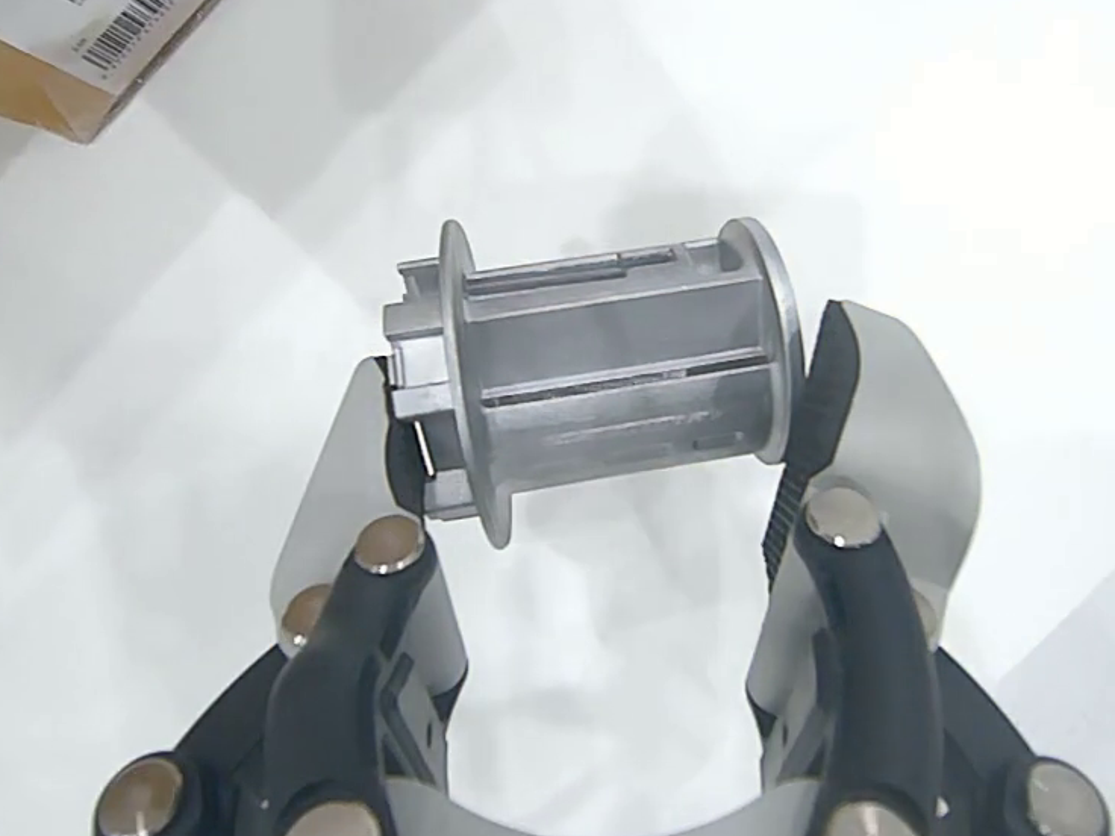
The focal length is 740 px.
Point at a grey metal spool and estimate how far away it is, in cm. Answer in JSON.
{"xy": [559, 373], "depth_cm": 10.5}
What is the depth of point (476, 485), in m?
0.099
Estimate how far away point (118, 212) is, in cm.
24.1
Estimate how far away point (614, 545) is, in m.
0.205
